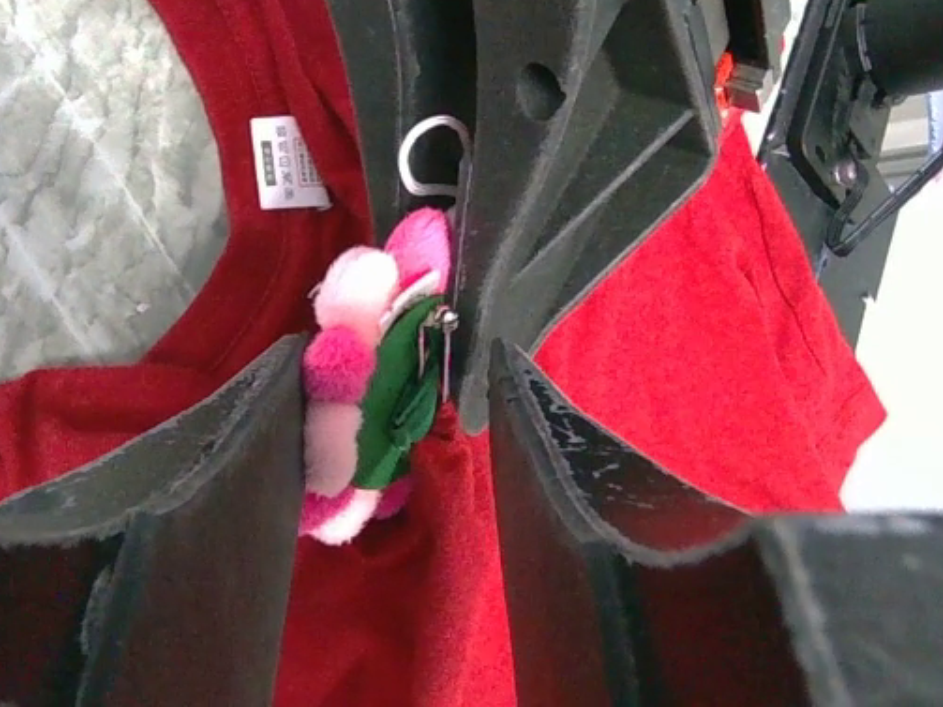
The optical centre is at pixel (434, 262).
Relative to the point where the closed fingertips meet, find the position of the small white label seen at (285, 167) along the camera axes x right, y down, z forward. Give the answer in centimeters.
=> (-3.4, -4.3, 7.1)
